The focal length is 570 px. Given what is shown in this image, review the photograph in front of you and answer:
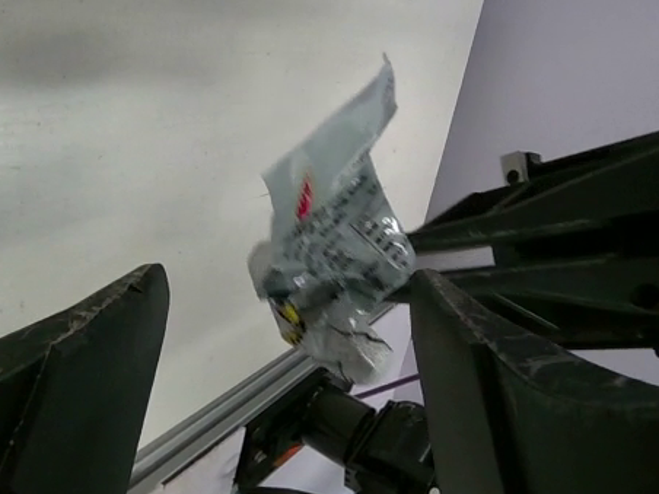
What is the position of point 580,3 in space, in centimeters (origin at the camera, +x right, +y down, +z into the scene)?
(27.1, -26.3, 61.0)

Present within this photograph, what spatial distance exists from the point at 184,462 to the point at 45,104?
28.5 cm

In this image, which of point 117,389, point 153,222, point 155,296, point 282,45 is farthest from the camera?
point 282,45

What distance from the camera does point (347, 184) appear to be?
0.510 feet

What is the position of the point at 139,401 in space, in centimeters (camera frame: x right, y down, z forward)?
(-4.2, 3.4, 12.6)

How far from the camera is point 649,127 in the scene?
0.612 meters

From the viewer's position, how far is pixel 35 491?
0.080 metres

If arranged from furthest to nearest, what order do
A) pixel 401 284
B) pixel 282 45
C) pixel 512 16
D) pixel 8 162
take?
pixel 512 16 → pixel 282 45 → pixel 8 162 → pixel 401 284

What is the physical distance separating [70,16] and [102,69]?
26mm

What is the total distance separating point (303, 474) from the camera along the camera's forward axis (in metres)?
0.672

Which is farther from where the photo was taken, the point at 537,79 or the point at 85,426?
the point at 537,79

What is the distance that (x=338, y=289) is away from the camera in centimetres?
15.3

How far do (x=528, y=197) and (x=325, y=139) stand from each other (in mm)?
80

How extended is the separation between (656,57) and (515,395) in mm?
644

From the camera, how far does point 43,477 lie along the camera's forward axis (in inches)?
3.23

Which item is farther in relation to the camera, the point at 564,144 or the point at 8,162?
the point at 564,144

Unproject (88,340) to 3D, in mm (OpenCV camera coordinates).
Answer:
(-41, 16, 97)

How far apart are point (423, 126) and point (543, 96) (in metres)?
0.170

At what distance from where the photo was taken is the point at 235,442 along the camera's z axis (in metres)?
0.471

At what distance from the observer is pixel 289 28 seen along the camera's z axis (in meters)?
0.333

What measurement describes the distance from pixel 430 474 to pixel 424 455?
0.70 inches

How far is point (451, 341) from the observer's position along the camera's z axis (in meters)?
0.106

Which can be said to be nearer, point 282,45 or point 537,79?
point 282,45
